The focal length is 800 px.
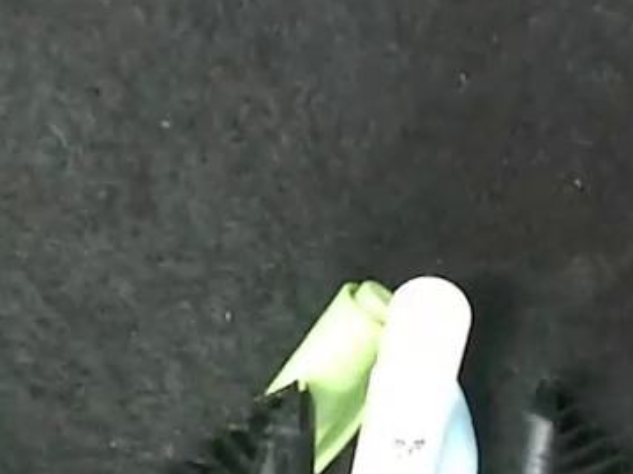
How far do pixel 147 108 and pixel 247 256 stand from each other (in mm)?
26

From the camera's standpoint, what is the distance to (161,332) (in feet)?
0.425

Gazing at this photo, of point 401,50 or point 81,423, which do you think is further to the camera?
point 81,423

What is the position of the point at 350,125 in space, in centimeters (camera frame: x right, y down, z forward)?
(0.5, -1.5, 11.3)

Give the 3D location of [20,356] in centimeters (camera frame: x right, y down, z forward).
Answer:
(-4.9, 2.0, 13.4)

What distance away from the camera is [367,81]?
0.111 m

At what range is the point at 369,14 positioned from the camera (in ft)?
0.352

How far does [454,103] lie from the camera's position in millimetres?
110

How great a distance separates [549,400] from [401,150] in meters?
0.044

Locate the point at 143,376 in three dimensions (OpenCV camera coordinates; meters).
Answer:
(-0.028, 0.023, 0.133)

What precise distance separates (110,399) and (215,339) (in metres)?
0.022

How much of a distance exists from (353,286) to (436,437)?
2.6 centimetres

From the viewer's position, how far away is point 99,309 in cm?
12.9

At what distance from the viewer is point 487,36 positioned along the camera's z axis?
106 millimetres

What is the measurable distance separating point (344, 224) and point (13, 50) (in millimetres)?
51

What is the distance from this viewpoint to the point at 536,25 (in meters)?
0.105

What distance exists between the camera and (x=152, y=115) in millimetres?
116

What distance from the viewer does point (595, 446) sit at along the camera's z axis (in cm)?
10.6
